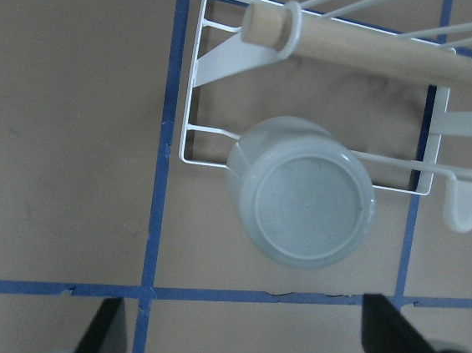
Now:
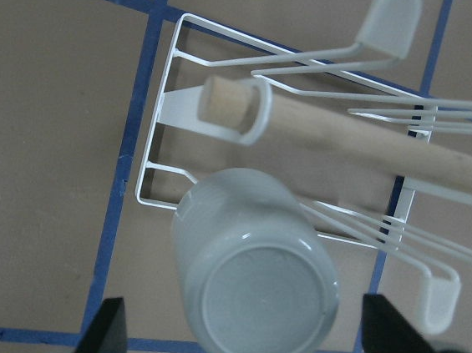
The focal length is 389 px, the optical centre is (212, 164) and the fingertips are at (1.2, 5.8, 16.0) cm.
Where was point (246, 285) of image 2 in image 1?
[290, 192]
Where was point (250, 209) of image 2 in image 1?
[288, 134]
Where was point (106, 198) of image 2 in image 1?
[154, 161]
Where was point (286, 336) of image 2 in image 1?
[330, 233]
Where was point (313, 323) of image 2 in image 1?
[353, 220]
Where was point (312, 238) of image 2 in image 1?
[343, 149]
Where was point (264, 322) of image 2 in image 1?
[310, 223]
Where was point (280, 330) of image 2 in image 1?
[324, 228]
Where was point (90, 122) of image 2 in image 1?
[134, 93]
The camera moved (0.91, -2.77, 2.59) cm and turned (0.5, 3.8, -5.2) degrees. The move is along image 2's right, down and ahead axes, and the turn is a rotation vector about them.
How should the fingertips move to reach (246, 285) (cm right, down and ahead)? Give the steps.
In image 1: (290, 192)
Lens distortion: small
Without the rotation = (290, 192) rotated by (-0.5, -3.8, 5.2) degrees = (261, 201)
Parallax in y = 201 - 285 = -84 px
Pixels from centre = 201 - 164 = 37 px
Depth = (focal length × move down - pixels from centre × move ahead) / parallax = (389 × (-2.77) - 37 × 2.59) / (-84) = (-1077.53 - 95.83) / (-84) = -1173.36 / (-84) = 14.0 cm
Right of the camera = (x - centre x) × depth / focal length = (246 - 212) × 14.0 / 389 = 1.2 cm
Down from the camera = (y - centre y) × depth / focal length = (285 - 164) × 14.0 / 389 = 4.4 cm
From the fingertips = (right, down, depth) - fingertips = (1.2, 4.4, 14.0) - (1.2, 5.8, 16.0) = (0.0, -1.4, -2.0) cm
Between the fingers? maybe
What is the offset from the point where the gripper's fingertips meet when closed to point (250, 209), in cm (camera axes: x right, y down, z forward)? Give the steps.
In image 1: (288, 134)
Lens distortion: small
Without the rotation = (288, 134) rotated by (-0.5, -3.8, 5.2) degrees = (264, 143)
Parallax in y = 143 - 209 = -66 px
Pixels from centre = 143 - 164 = -21 px
Depth = (focal length × move down - pixels from centre × move ahead) / parallax = (389 × (-2.77) - (-21) × 2.59) / (-66) = (-1077.53 - (-54.39)) / (-66) = -1023.14 / (-66) = 15.5 cm
Right of the camera = (x - centre x) × depth / focal length = (250 - 212) × 15.5 / 389 = 1.5 cm
Down from the camera = (y - centre y) × depth / focal length = (209 - 164) × 15.5 / 389 = 1.8 cm
From the fingertips = (right, down, depth) - fingertips = (1.5, 1.8, 15.5) - (1.2, 5.8, 16.0) = (0.3, -4.0, -0.5) cm
Between the fingers? no
